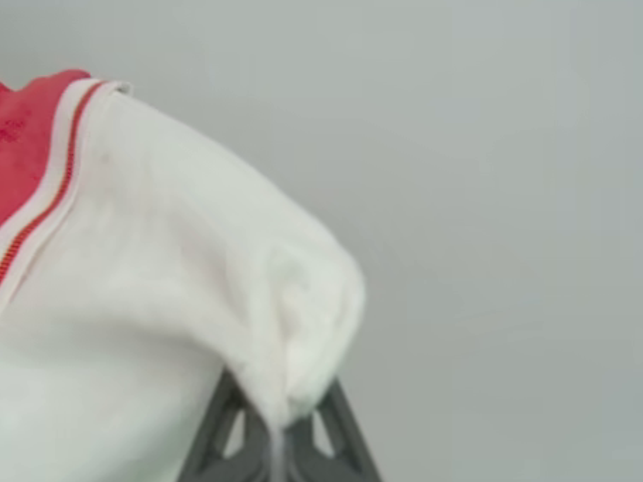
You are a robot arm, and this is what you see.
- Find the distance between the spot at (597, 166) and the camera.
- 0.384 meters
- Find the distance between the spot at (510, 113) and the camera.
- 0.389 meters
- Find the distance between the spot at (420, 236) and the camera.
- 0.424 meters
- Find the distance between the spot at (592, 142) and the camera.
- 0.381 meters
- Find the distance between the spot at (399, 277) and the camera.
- 0.432 meters
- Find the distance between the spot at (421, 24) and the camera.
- 0.386 meters
